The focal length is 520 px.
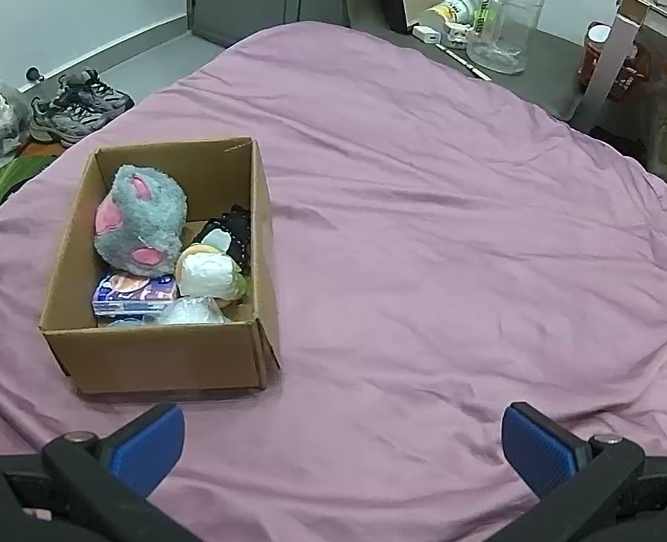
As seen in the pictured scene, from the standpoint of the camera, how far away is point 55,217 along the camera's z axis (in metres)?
0.471

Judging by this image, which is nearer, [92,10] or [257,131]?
[257,131]

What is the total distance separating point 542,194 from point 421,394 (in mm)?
314

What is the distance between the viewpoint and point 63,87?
3.727 ft

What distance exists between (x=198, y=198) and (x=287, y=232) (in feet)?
0.289

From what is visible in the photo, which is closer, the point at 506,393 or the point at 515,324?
the point at 506,393

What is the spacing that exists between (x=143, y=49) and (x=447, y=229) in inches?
58.06

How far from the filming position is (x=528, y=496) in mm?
317

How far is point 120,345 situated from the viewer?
0.306m

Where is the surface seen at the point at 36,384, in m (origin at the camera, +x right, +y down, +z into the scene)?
(-0.234, 0.088, 0.354)

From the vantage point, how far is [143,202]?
1.312 feet

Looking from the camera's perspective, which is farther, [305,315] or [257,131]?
[257,131]

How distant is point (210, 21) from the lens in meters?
1.618

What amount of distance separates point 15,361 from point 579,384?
468 mm

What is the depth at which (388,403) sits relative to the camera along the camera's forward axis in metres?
0.369

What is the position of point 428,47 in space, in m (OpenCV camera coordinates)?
(0.168, -0.404, 0.867)

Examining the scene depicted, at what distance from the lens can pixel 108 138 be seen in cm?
55.8

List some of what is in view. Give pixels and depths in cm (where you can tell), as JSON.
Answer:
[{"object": "clear plastic bag", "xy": [194, 311]}, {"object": "cardboard box", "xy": [162, 353], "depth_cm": 31.6}, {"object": "purple sheet", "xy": [456, 252], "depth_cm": 47.9}]
